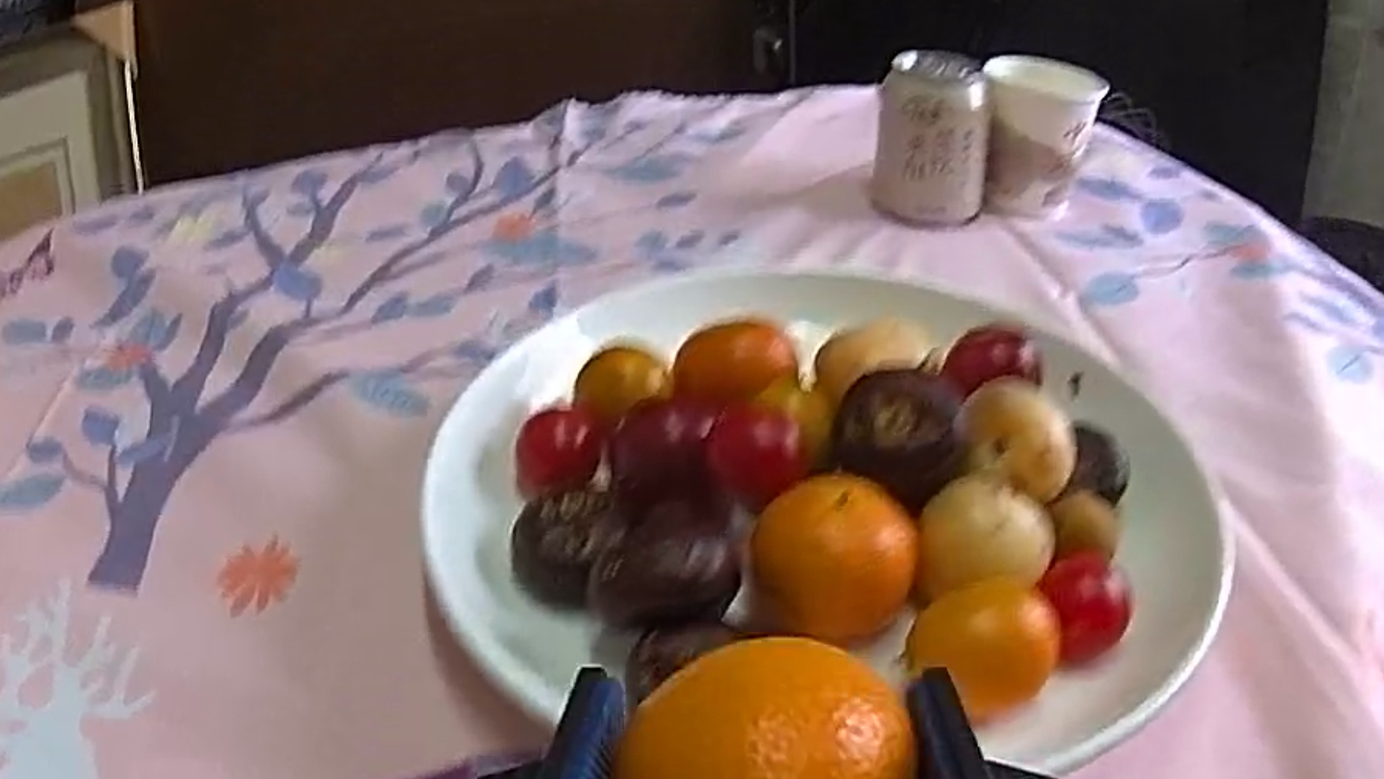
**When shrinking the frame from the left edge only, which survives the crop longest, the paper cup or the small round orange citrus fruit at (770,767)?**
the paper cup

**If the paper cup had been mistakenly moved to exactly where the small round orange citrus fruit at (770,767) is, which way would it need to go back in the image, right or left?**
right

